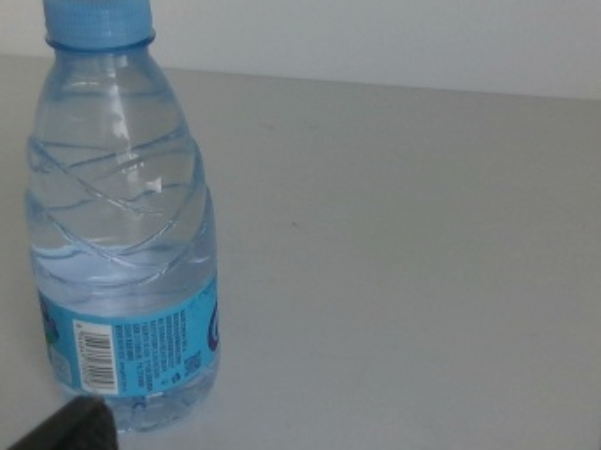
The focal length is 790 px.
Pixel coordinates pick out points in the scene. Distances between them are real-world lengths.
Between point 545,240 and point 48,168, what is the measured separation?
0.28m

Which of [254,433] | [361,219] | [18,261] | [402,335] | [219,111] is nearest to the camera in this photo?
[254,433]

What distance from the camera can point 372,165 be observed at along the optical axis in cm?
50.6

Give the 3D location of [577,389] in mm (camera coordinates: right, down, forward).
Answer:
(117, 70, 332)

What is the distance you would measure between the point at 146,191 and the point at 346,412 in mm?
124

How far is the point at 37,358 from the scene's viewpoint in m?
0.33

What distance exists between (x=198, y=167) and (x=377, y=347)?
126 mm

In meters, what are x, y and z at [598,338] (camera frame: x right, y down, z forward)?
(0.137, 0.052, 0.363)

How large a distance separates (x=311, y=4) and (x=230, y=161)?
16.3 cm

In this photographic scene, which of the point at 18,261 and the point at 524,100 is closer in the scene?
the point at 18,261

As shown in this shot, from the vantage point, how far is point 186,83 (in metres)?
0.61

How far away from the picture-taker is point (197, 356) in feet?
0.98

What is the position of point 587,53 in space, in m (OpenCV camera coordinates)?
(0.216, -0.129, 0.597)

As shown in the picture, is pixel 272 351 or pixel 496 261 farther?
pixel 496 261

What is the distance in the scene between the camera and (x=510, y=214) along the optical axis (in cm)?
45.9

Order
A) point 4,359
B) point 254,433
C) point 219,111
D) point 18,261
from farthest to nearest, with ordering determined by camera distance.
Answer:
1. point 219,111
2. point 18,261
3. point 4,359
4. point 254,433

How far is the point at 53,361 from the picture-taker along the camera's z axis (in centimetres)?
30.0

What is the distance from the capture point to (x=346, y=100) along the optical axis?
0.60m

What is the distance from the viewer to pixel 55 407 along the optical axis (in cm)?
30.9

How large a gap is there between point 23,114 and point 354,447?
1.192 ft

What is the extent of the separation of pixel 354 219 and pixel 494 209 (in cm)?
8.6

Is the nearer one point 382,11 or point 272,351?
point 272,351

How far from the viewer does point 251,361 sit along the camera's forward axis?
33.8 centimetres
